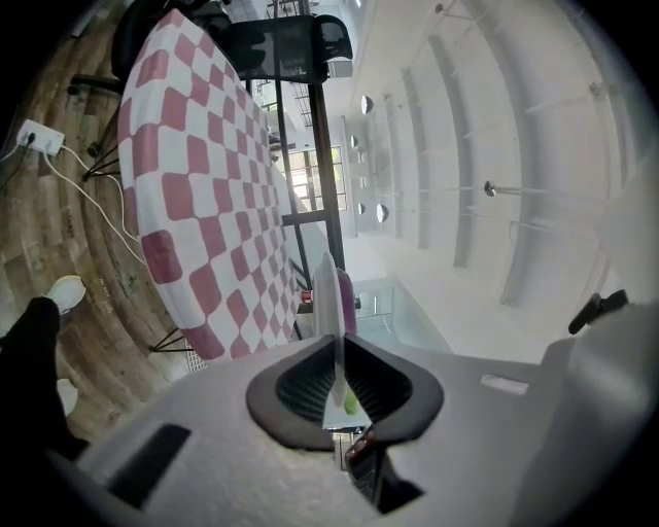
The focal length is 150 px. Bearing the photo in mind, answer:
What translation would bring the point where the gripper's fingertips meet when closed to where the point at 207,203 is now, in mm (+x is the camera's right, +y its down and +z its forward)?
(-291, -187, 172)

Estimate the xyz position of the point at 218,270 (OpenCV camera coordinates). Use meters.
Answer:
(-0.265, 0.018, 0.313)

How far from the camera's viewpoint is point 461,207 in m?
2.85

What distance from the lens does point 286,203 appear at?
0.86 m

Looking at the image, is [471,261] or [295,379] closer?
[295,379]

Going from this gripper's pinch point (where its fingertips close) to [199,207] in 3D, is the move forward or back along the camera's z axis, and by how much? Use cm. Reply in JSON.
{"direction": "forward", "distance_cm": 14.8}

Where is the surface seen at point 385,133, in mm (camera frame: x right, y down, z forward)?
(1878, -4655, 4478)

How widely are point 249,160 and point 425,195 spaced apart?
486.4 cm

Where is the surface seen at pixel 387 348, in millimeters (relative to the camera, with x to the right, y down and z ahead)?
(32, 51, 82)

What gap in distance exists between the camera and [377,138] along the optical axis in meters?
4.95

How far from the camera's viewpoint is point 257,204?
52.5 centimetres

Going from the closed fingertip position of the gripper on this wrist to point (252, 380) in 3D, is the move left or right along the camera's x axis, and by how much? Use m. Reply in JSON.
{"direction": "left", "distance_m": 0.043}

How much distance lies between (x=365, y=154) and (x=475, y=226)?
505.1 centimetres

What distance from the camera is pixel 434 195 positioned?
3622 mm

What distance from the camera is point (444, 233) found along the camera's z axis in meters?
3.52

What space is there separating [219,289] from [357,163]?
276.24 inches

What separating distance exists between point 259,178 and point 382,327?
17.035 ft

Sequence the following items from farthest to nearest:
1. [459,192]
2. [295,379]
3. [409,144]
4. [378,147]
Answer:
[378,147] → [409,144] → [459,192] → [295,379]

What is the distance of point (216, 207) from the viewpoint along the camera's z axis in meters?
0.31

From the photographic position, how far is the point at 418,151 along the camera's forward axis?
11.657 feet

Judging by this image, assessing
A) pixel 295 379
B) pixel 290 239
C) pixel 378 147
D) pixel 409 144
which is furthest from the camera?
pixel 378 147

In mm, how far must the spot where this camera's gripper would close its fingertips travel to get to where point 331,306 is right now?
23

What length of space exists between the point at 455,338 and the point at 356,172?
21.289 ft

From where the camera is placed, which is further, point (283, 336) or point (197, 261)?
point (283, 336)

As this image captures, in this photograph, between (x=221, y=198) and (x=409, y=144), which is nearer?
(x=221, y=198)

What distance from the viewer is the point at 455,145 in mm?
2425

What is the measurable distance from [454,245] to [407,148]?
3265 mm
